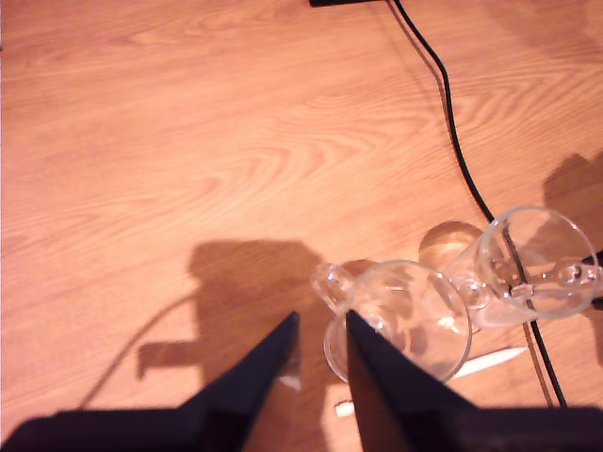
### How far into the scene is the spot at pixel (115, 90), counting from the camera, in cm?
36.8

### Out of the spot at pixel (49, 40) and the spot at pixel (54, 401), which is closer in?
spot at pixel (54, 401)

### What depth does the camera see the spot at pixel (297, 249) at, in cm?
33.2

### Which is at less depth: the spot at pixel (78, 395) or the spot at pixel (55, 176)?
spot at pixel (78, 395)

### Quick one: depth of the spot at pixel (90, 174), in cm?
33.8

### Tell me how far it is between the spot at pixel (55, 176) and the spot at pixel (297, 249). [cm]
19.8

